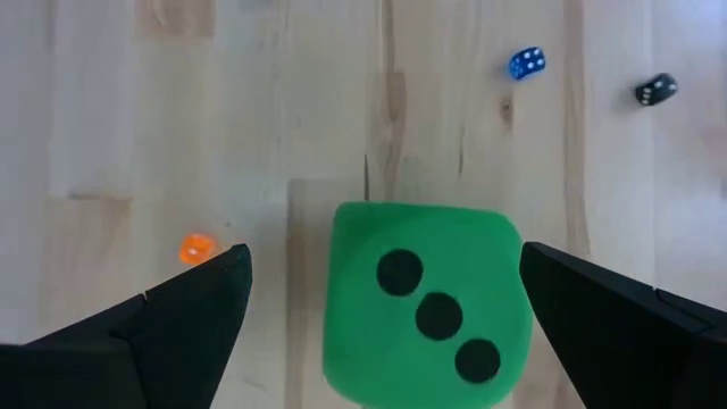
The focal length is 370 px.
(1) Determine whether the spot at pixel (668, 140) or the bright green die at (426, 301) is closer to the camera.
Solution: bright green die at (426, 301)
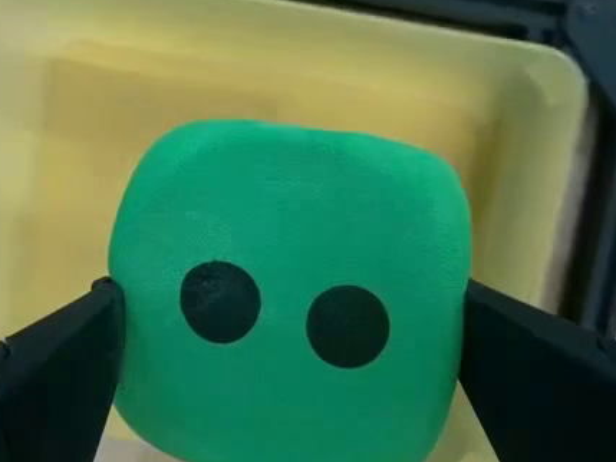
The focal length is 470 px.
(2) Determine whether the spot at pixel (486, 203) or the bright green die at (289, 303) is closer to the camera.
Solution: bright green die at (289, 303)
